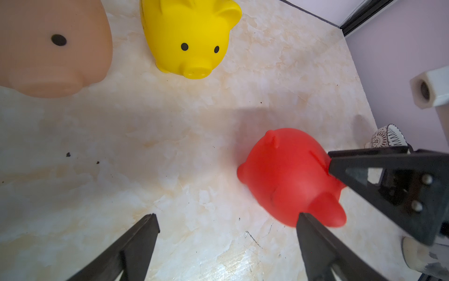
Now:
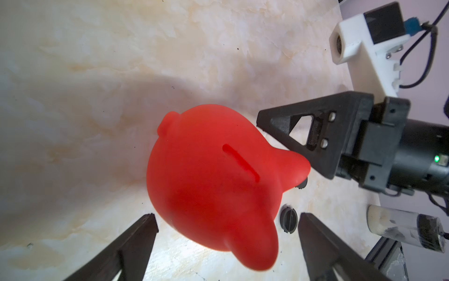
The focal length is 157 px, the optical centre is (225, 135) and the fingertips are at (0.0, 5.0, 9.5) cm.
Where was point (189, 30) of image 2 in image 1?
[223, 96]
